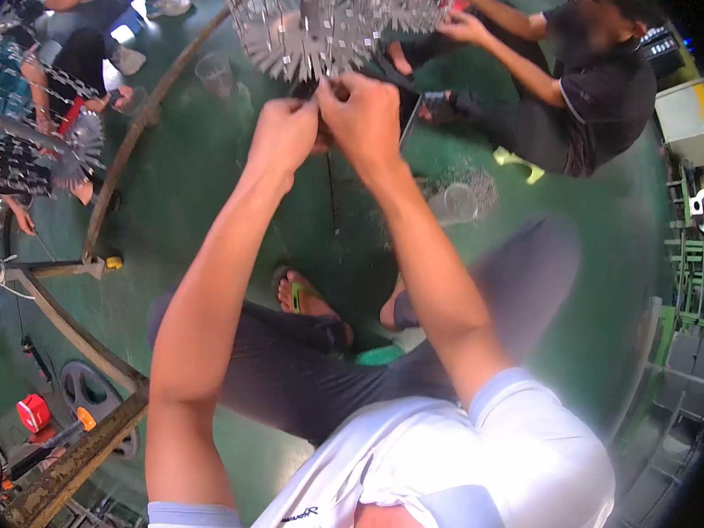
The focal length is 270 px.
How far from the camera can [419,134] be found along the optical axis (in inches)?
30.93

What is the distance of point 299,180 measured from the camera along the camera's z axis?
735 mm

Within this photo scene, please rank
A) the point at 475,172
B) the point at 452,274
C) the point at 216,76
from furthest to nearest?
the point at 475,172 > the point at 216,76 > the point at 452,274

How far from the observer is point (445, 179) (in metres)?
0.788

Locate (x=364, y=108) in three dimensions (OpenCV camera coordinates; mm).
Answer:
(15, -153, 236)

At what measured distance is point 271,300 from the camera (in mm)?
695

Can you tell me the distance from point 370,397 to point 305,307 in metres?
0.322

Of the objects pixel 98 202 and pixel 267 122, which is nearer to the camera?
pixel 267 122

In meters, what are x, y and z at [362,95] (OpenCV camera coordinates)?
(0.014, -0.167, 0.232)

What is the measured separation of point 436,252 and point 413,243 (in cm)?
2.9

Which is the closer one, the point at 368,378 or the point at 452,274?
the point at 452,274

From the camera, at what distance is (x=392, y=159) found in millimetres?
275

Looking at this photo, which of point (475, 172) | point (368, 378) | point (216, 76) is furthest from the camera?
point (475, 172)

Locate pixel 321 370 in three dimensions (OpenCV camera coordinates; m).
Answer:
(-0.049, 0.180, 0.431)

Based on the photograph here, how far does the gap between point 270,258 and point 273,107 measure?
523 mm

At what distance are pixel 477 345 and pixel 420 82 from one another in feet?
2.696

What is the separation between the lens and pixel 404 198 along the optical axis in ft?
0.924

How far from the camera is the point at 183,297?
0.683ft

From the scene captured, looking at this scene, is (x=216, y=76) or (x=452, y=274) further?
(x=216, y=76)

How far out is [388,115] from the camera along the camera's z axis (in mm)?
244

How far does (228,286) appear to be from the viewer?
0.747 feet

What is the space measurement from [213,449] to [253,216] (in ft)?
0.787

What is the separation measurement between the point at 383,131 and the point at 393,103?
3.4 cm
